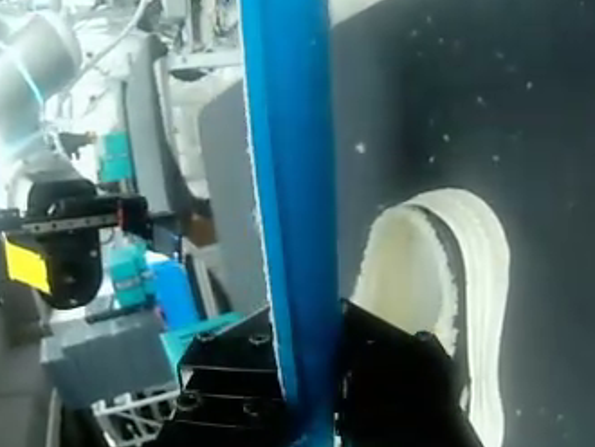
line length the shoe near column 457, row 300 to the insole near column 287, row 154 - 14.8cm
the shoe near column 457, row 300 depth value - 17.4cm
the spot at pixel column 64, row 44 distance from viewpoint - 32.2cm
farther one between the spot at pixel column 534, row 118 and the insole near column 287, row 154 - the spot at pixel column 534, row 118
